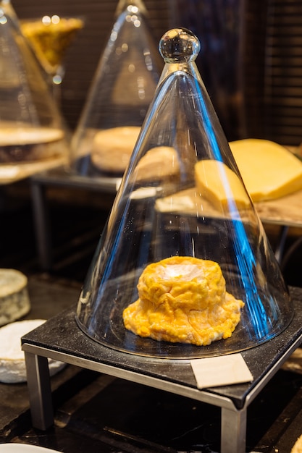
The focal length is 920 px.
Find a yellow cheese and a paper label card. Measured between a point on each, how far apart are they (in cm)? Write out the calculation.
Yellow cheese: at (182, 302), depth ~ 88.5 cm
Paper label card: at (221, 370), depth ~ 84.9 cm
Gap in the image plane ~ 6.9 cm
Depth gap = 88.5 - 84.9 = 3.6 cm
Total distance = sqrt(gap in the image plane**2 + depth gap**2) = sqrt(6.9**2 + 3.6**2) = 7.8 cm
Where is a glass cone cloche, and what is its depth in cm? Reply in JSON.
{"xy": [183, 237], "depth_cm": 91.6}
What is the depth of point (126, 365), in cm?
86.6
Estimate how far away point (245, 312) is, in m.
0.92
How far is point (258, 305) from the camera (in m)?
0.92
